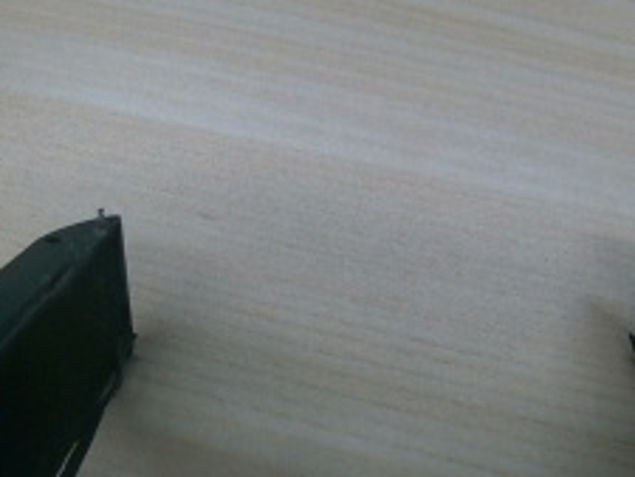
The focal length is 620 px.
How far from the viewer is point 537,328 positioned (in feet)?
0.337

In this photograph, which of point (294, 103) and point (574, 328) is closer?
point (574, 328)

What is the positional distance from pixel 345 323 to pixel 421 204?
2.7 cm

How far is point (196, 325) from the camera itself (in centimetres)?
10.5

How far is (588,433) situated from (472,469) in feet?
0.063

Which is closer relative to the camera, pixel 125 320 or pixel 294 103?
pixel 125 320

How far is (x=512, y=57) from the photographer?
128 millimetres

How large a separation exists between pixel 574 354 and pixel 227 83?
84 millimetres

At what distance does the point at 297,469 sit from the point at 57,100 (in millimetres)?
87

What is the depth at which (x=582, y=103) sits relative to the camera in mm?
122

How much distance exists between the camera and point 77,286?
0.073 m

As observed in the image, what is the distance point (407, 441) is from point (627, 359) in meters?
0.039

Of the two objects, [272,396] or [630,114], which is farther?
[630,114]

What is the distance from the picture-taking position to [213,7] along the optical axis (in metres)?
0.136

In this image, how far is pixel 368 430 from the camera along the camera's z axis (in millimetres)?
97

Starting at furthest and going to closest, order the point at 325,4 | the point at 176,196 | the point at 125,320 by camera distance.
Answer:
the point at 325,4 > the point at 176,196 > the point at 125,320

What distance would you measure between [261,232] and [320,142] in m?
0.022

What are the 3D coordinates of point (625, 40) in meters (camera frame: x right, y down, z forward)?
(0.067, -0.043, 0.129)

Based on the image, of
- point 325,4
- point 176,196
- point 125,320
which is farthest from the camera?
point 325,4

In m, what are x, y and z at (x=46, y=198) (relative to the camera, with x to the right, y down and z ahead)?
(-0.051, -0.008, 0.116)

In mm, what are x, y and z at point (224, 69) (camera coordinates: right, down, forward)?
(-20, -36, 128)

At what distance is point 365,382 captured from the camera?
10.0 centimetres

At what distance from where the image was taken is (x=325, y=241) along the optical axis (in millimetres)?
111
